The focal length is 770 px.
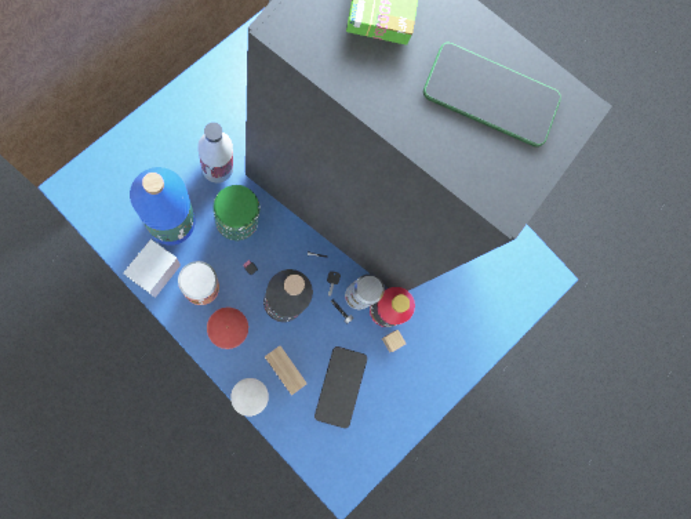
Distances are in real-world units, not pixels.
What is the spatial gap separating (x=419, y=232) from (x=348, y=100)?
26.5cm

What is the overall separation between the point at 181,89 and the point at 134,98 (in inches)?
9.41

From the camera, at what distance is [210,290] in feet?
4.33

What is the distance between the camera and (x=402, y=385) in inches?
57.60

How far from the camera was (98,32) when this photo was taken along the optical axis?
132.1 centimetres

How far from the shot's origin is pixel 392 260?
1.28 m

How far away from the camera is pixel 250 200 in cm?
134.1

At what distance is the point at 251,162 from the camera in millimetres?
1357

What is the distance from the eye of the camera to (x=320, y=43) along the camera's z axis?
2.819 ft

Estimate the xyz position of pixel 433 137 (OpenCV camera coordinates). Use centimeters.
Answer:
(9.9, -13.7, 86.1)

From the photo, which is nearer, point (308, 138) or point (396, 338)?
point (308, 138)

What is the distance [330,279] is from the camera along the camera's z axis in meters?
1.47

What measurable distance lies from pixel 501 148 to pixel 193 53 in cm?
104.6

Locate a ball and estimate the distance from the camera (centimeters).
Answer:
[250,396], 135.8 centimeters

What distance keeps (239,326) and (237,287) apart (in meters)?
0.10

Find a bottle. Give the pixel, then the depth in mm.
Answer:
(393, 308), 1346 mm

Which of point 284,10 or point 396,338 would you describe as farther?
point 396,338

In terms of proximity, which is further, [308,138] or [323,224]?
[323,224]

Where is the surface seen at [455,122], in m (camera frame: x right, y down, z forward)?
(0.125, -0.155, 0.867)
